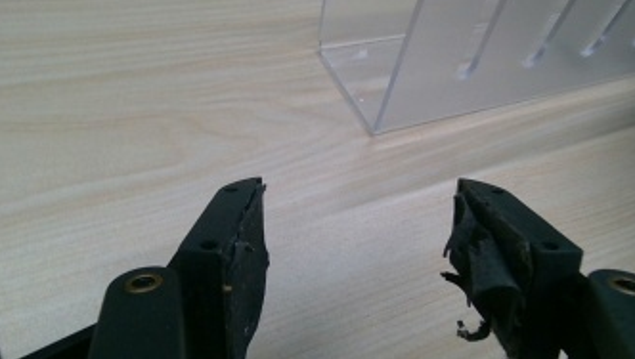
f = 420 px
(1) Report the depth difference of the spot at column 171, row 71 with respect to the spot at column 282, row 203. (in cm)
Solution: About 3.8 centimetres
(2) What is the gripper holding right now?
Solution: Nothing, it's empty.
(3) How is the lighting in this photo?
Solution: Somewhat dim and soft.
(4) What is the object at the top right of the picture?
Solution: It is a clear plastic holder or rack with slots in its side.
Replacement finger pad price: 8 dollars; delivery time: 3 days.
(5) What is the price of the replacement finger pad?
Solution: The replacement finger pad costs 8 dollars.
